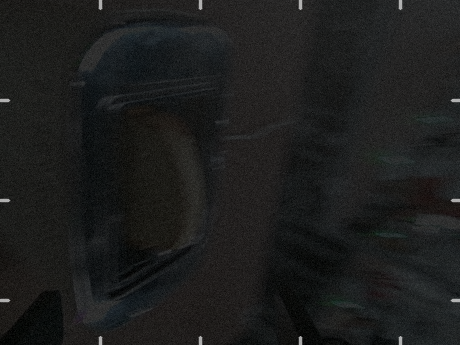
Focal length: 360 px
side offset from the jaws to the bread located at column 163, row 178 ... left 0.3 in
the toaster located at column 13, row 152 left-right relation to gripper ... left
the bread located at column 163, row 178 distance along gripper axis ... 3.2 in
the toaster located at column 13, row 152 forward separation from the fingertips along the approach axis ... 4.1 in
